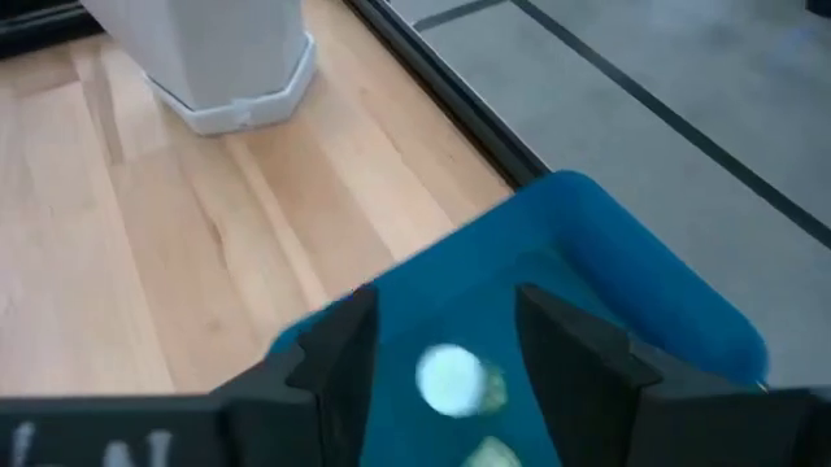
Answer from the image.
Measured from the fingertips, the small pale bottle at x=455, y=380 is 13.4 cm away.
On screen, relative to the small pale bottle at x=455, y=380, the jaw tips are higher.
